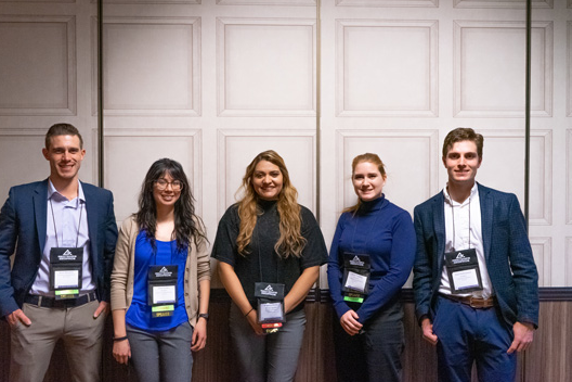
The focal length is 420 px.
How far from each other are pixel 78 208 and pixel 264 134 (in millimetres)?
1241

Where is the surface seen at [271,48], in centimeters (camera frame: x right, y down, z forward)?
(-10, -97, 283)

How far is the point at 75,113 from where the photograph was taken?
2.75 meters

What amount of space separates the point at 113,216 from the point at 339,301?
1.40m

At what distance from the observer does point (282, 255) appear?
233 cm

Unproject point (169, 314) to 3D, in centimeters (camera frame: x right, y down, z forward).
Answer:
(-61, 65, 217)

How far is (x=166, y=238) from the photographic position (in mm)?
2268

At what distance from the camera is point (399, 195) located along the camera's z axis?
9.43 ft

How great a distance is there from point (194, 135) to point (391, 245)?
146cm

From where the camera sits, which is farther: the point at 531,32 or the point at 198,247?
the point at 531,32

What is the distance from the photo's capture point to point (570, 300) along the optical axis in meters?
2.90

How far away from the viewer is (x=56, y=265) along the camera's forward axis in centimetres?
217

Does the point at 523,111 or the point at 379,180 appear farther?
the point at 523,111

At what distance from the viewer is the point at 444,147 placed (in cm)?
235

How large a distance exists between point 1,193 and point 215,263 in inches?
58.7

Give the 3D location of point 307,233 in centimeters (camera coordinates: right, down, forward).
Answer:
(12, 25, 239)

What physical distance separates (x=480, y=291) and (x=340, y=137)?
4.16ft

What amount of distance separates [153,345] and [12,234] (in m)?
0.97

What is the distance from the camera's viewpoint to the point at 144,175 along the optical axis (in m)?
2.78

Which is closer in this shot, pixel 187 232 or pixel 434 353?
pixel 187 232

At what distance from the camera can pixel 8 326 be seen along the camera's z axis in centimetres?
267
